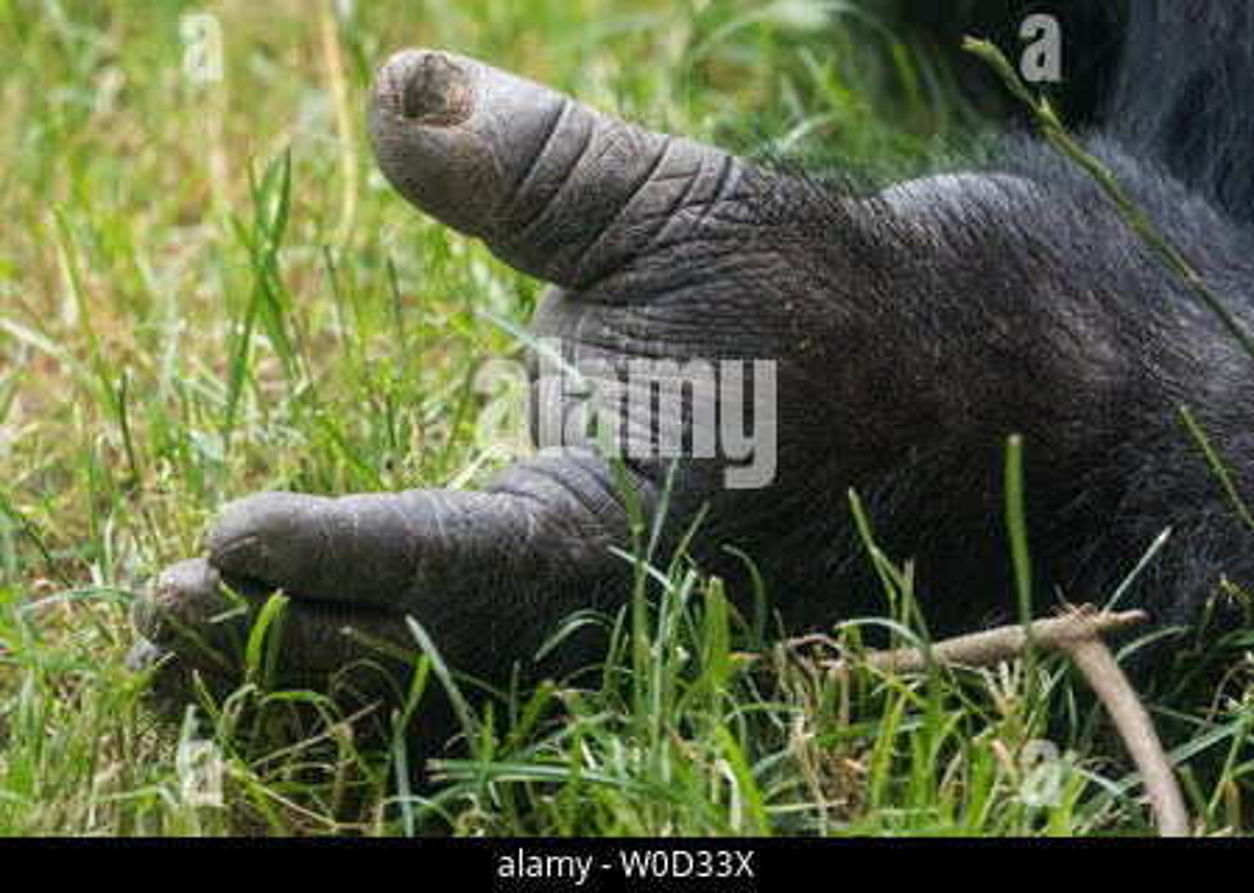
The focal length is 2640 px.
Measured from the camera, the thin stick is 63 centimetres away.
